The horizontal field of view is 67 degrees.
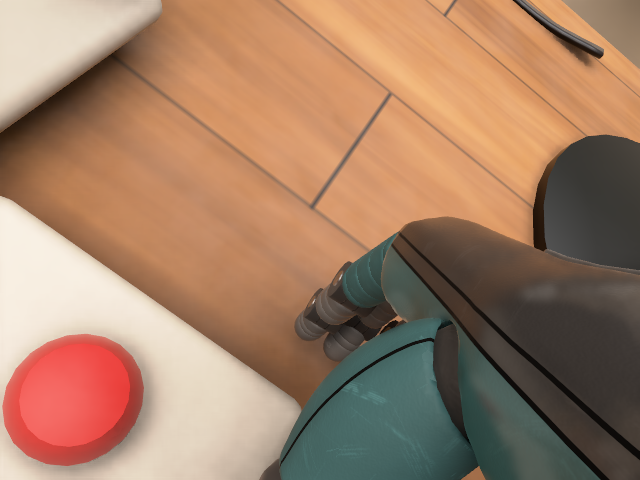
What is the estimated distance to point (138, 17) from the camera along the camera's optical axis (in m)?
0.233

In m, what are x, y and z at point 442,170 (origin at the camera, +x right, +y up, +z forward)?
(0.083, 0.047, 0.330)

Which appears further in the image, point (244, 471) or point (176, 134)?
point (176, 134)

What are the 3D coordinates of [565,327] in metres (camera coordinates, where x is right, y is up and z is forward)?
(0.033, -0.012, 0.066)

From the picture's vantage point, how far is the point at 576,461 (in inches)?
2.19

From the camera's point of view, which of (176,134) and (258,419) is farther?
(176,134)

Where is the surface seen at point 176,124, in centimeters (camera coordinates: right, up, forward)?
(-7.6, 6.1, 25.8)

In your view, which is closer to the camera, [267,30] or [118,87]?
[118,87]

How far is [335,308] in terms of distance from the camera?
0.185 meters

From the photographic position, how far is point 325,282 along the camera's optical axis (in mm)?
257

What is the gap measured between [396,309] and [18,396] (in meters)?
0.112

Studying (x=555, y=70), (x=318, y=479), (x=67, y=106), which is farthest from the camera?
(x=555, y=70)

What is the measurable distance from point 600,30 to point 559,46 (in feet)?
2.280

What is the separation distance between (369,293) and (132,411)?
3.35 inches

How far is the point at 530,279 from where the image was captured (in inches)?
3.09

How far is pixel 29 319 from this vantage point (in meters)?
0.168

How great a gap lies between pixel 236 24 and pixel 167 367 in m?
0.220

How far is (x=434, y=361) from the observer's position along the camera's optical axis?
0.087 meters

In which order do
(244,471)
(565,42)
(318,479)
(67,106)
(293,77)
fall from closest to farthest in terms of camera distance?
(318,479) < (244,471) < (67,106) < (293,77) < (565,42)

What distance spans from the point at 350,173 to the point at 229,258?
0.097 metres

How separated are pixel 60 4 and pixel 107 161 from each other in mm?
70

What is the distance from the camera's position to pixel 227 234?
24.5cm

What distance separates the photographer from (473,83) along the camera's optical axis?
0.384m
